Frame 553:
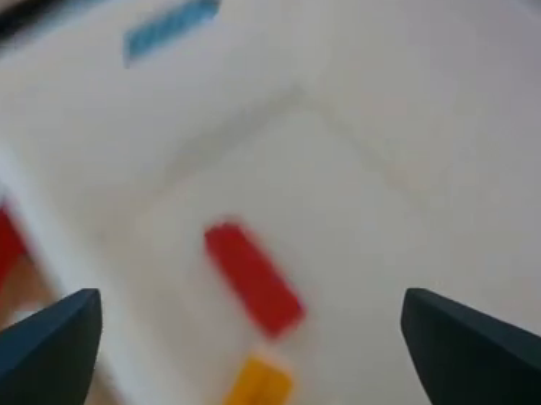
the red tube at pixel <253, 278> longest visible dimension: 4.5 inches
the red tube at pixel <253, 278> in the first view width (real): 1.6 inches
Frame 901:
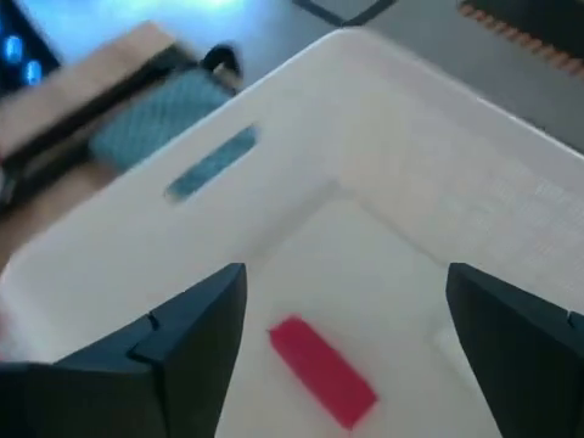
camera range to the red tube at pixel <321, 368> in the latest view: 14.4 inches
